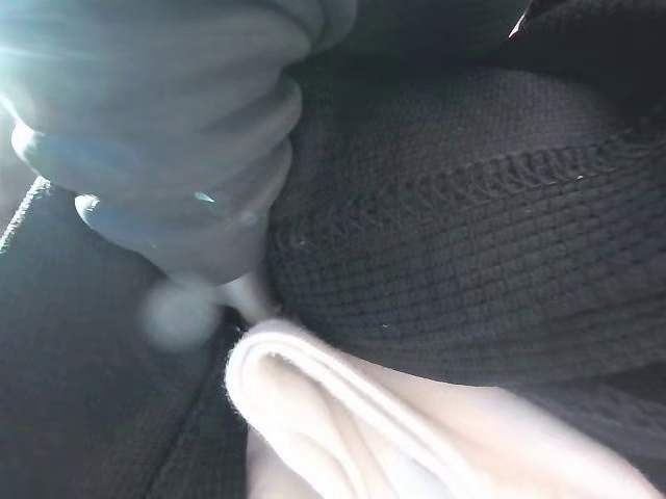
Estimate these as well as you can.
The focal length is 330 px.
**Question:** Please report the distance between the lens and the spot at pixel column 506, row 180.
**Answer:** Roughly 6.1 centimeters.

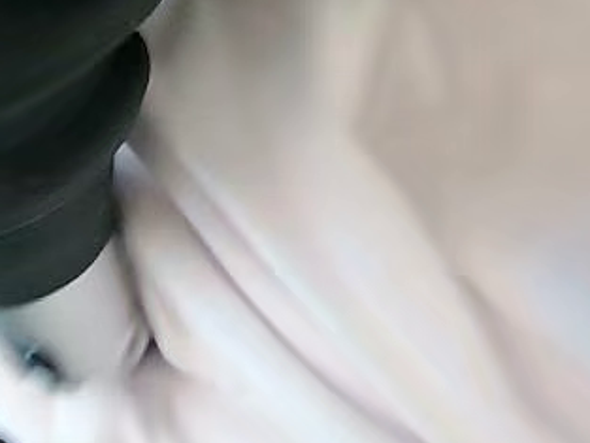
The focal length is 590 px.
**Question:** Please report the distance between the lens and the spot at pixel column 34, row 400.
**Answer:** Roughly 12.7 centimeters.

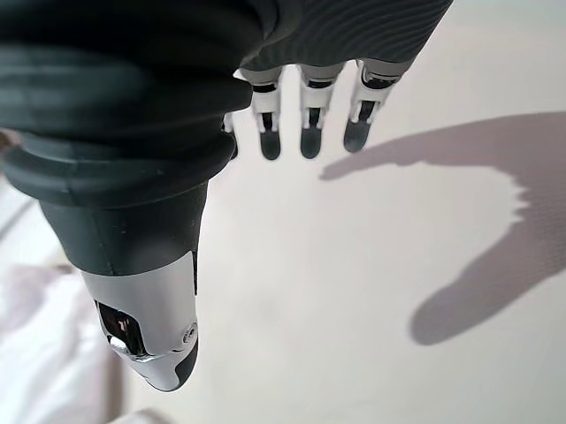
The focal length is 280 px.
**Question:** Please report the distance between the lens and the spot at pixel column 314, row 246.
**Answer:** Roughly 22.0 centimeters.

